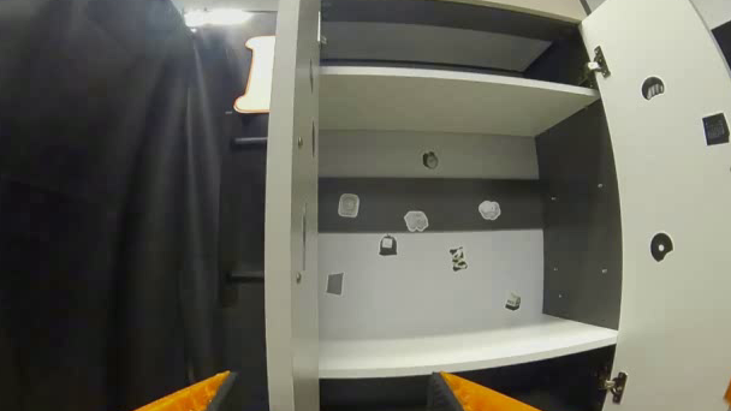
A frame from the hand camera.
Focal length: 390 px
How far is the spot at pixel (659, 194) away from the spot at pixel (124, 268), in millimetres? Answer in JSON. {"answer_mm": 1017}
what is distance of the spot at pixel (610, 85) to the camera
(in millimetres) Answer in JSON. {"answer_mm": 484}
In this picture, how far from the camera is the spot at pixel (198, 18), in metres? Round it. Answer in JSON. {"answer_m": 1.03}
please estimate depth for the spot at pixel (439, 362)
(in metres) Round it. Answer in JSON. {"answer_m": 0.44}
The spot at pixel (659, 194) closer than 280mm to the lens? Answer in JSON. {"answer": false}
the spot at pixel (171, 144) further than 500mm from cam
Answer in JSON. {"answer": true}
